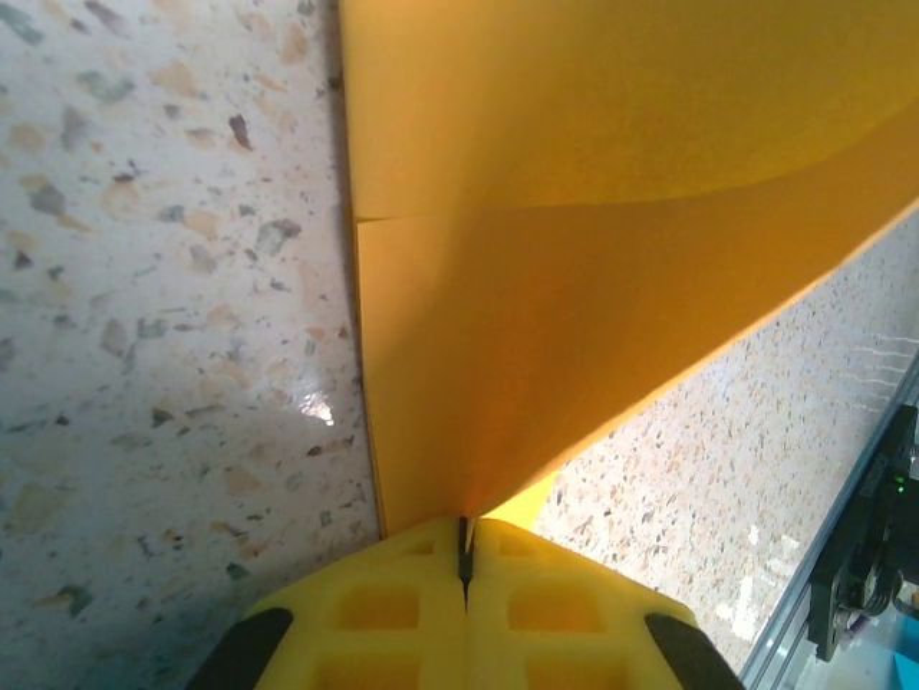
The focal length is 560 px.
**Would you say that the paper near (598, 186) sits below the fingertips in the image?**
No.

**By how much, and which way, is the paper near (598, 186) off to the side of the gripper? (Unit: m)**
Right 0.024 metres.

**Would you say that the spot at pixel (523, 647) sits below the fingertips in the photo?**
Yes.

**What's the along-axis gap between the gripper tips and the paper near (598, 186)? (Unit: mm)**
38 millimetres.

